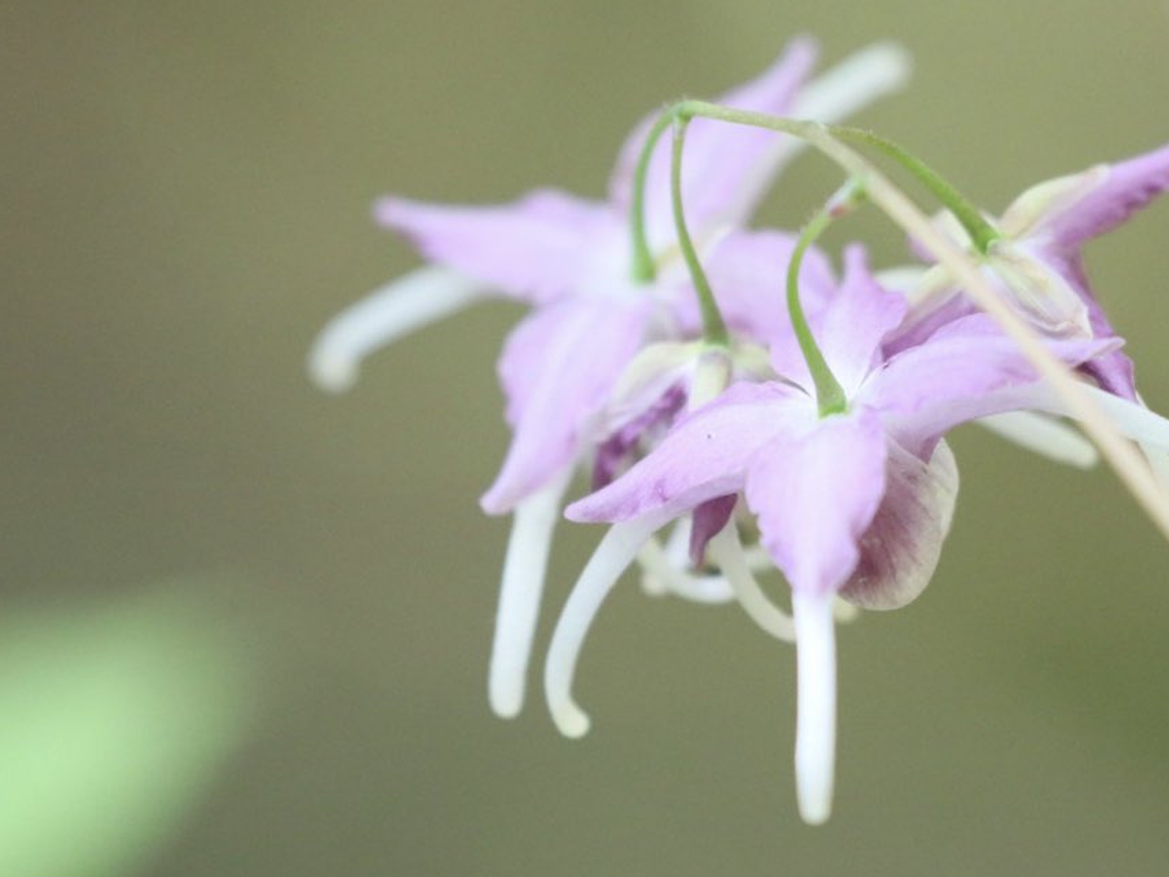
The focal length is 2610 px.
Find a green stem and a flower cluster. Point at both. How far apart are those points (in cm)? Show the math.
Green stem: at (866, 140), depth ≈ 10.6 cm
Flower cluster: at (769, 371), depth ≈ 11.5 cm
Offset across the image ≈ 1.0 cm
Depth offset = 11.5 - 10.6 = 0.9 cm
Straight-line distance = sqrt(offset across the image^2 + depth offset^2) = sqrt(1.0^2 + 0.9^2) = 1.3 cm
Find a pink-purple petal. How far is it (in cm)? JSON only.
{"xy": [517, 242], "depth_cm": 13.3}
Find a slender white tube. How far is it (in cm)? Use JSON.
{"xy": [387, 321], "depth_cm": 13.6}
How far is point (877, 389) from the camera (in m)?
0.11
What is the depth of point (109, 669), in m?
0.18
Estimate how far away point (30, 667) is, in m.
0.18
